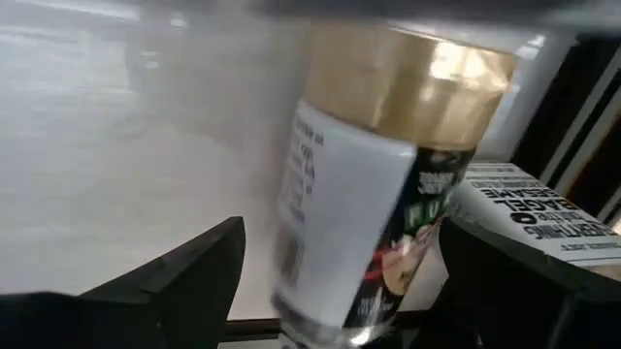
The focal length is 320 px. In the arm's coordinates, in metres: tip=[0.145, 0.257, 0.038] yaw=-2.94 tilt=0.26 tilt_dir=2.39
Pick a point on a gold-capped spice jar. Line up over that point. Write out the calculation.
Gold-capped spice jar: at (373, 184)
Spot straight below the gripper: (344, 229)
Offset right in the picture ≈ 0.004 m
Offset up in the picture ≈ 0.026 m
Picture right, in the arm's axes = (cos(yaw), sin(yaw)) = (cos(-2.94), sin(-2.94)) = (-0.980, -0.200)
Picture up, in the arm's axes = (-sin(yaw), cos(yaw)) = (0.200, -0.980)
Move = offset right × picture right + offset up × picture up = 0.004 × (-0.980, -0.200) + 0.026 × (0.200, -0.980) = (0.001, -0.026) m
Goal = tip + move = (0.145, 0.257) + (0.001, -0.026) = (0.146, 0.231) m
Distance to move = √(0.001² + (-0.026)²) = 0.026 m
Lined up before moving (within 0.02 m)? 0.026 ≥ 0.02, so no
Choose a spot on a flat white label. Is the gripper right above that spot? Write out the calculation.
Flat white label: at (532, 215)
Spot straight below the gripper: (344, 229)
Offset right in the picture ≈ 0.071 m
Offset up in the picture ≈ 0.000 m
Picture right, in the arm's axes = (cos(yaw), sin(yaw)) = (cos(-2.94), sin(-2.94)) = (-0.980, -0.200)
Picture up, in the arm's axes = (-sin(yaw), cos(yaw)) = (0.200, -0.980)
Move = offset right × picture right + offset up × picture up = 0.071 × (-0.980, -0.200) + 0.000 × (0.200, -0.980) = (-0.070, -0.014) m
Goal = tip + move = (0.145, 0.257) + (-0.070, -0.014) = (0.075, 0.243) m
Distance to move = √((-0.070)² + (-0.014)²) = 0.071 m
Lined up (within 0.02 m)? 0.071 ≥ 0.02, so no
